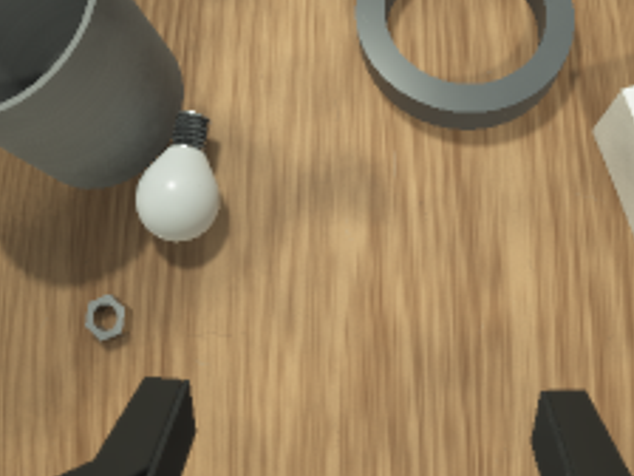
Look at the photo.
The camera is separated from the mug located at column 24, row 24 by 32.2 cm.
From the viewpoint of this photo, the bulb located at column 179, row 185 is 30.0 cm away.
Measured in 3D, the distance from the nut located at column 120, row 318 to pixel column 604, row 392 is 22.3 cm.
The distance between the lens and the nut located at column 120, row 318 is 32.1 cm.
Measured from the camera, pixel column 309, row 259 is 32.4 cm away.
